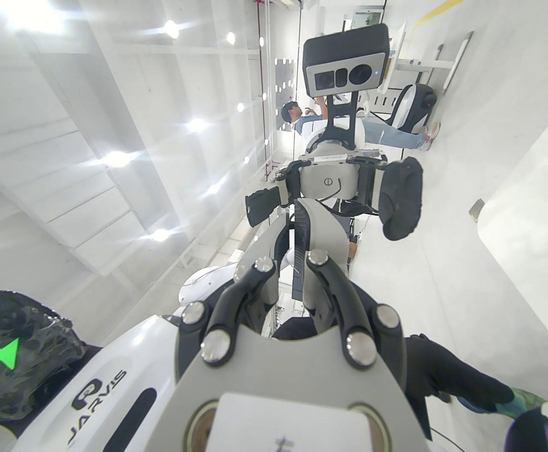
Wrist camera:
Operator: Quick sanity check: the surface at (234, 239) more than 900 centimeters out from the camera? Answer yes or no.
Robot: No.
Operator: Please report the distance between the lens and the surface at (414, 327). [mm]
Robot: The surface at (414, 327) has a depth from the camera of 1676 millimeters.
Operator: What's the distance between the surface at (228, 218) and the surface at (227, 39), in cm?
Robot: The distance separating the surface at (228, 218) and the surface at (227, 39) is roughly 459.6 centimeters.
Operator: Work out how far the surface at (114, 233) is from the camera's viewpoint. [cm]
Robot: Measured from the camera, the surface at (114, 233) is 337.7 centimeters away.
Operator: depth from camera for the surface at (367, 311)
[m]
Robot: The surface at (367, 311) appears at a camera distance of 0.072 meters.
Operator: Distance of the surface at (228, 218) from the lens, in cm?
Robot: In camera coordinates, the surface at (228, 218) has a depth of 600.2 centimeters.
